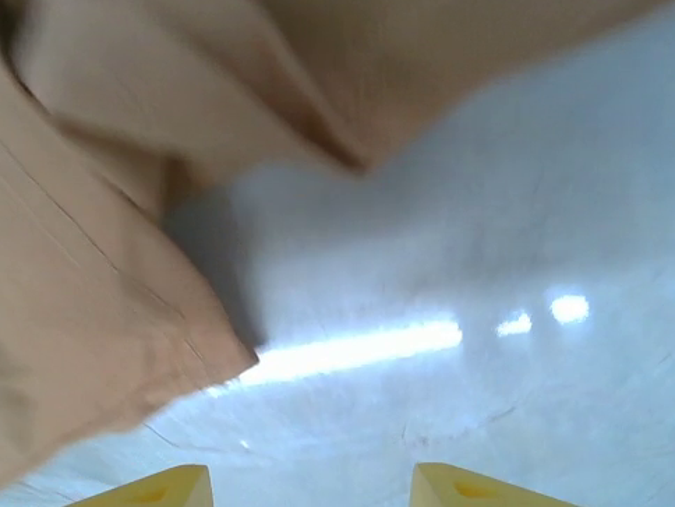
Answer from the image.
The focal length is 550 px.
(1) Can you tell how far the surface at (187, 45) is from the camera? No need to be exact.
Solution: 4 in.
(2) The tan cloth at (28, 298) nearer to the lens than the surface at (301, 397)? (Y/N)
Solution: Y.
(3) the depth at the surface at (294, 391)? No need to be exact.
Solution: 5 in.
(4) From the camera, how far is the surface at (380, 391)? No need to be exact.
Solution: 5 in.
